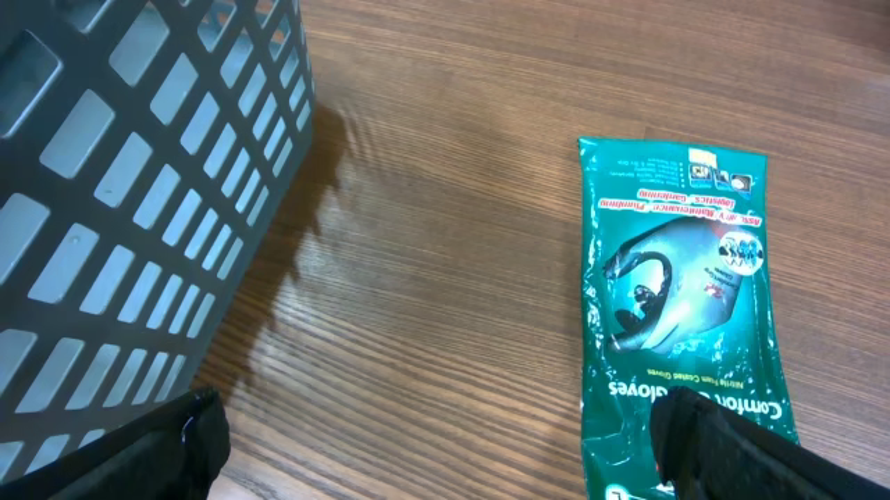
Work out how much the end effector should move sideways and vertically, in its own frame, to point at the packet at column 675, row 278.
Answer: right: 6.1in; down: 3.1in
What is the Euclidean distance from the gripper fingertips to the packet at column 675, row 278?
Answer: ~10.3in
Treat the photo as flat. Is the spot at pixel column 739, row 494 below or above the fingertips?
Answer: below
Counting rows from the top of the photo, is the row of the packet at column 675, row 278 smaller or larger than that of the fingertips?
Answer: smaller
